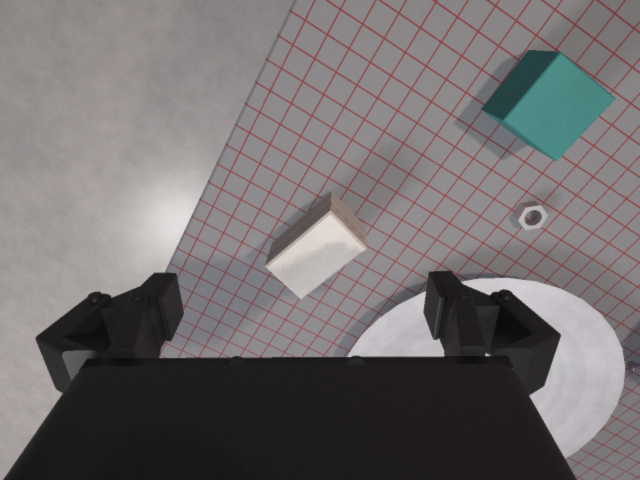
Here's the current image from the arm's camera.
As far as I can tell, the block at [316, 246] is 25.2 cm from the camera.
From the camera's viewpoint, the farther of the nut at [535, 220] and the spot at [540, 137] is the nut at [535, 220].
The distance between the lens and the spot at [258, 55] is 111.5 cm.
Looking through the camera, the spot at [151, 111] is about 119.1 cm away.
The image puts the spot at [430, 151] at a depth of 26.1 cm.
